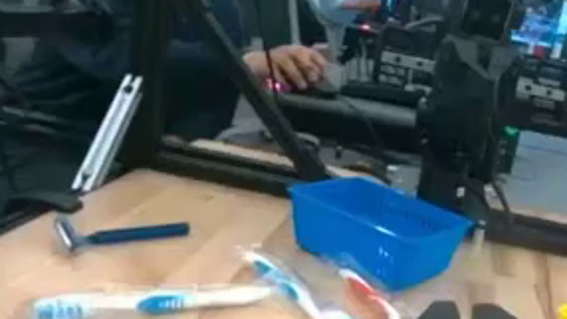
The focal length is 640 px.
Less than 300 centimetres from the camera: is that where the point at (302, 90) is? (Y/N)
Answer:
Y.
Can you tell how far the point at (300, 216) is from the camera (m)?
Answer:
0.625
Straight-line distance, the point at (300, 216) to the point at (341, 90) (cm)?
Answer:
55.5
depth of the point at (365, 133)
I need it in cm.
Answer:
104.8
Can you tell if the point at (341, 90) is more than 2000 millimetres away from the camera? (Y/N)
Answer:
N.
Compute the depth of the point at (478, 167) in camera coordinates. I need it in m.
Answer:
0.718
